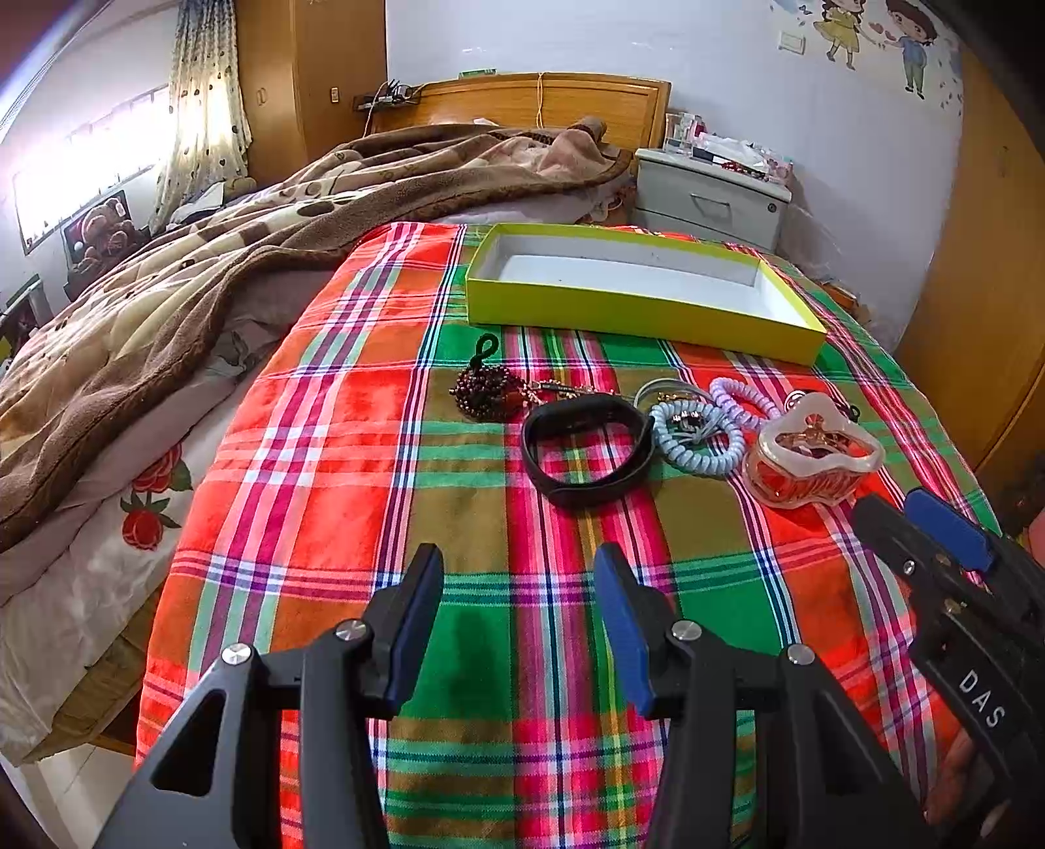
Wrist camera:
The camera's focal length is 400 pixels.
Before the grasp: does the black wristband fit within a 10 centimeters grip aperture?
Yes.
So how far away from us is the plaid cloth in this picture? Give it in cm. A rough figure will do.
19
